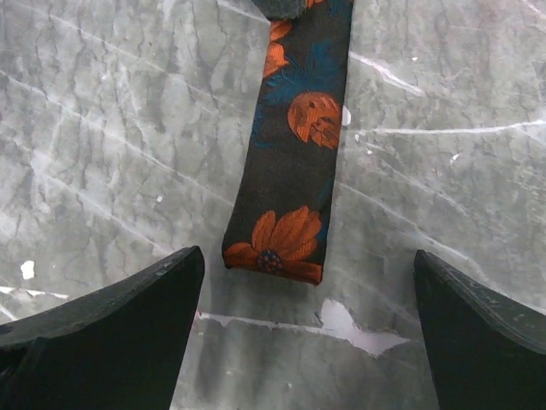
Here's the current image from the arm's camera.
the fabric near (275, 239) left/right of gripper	Left
